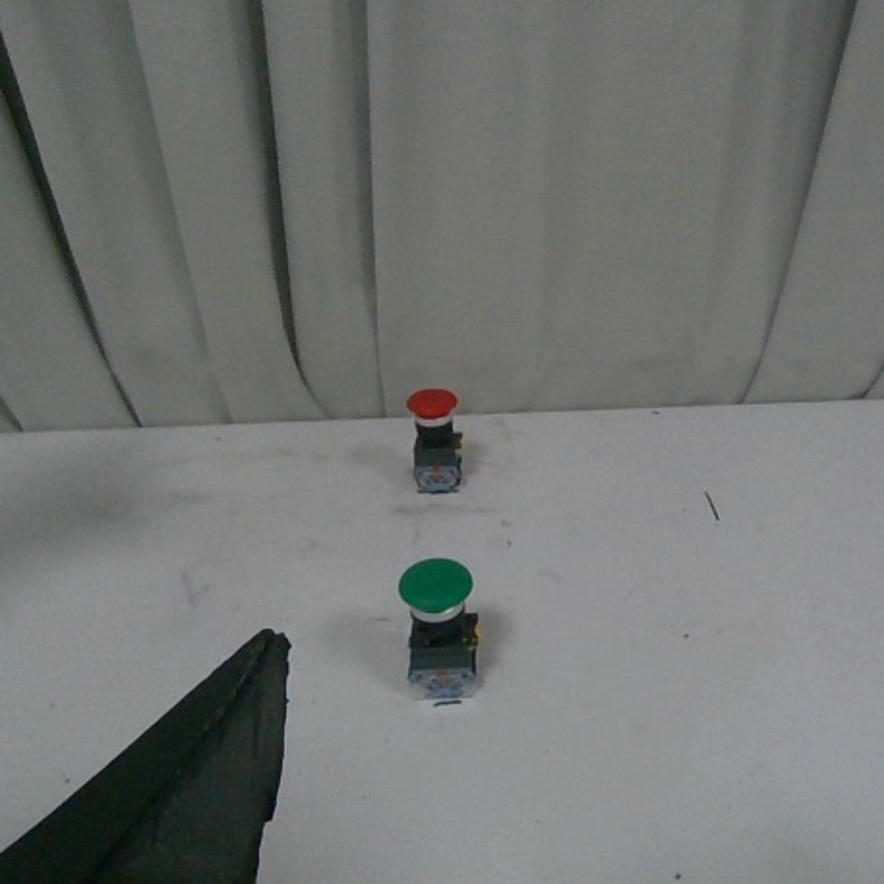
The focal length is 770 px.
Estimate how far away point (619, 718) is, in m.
0.413
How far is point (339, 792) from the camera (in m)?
0.380
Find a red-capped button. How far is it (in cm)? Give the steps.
Location: (426, 403)
Edges: (407, 404), (455, 404)
Apparent size = 455 - 407 = 48 px
Real size: about 3.6 cm
Depth = focal length * real size / apparent size = 770 * 3.6 / 48 = 57.8 cm
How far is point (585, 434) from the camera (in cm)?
67.9
